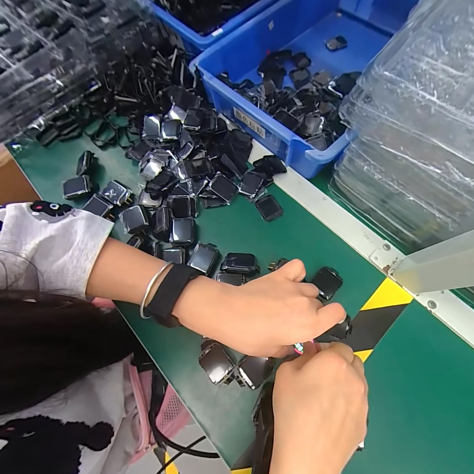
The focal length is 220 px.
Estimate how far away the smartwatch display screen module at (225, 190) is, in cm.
35.3
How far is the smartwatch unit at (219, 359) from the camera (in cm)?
27.3
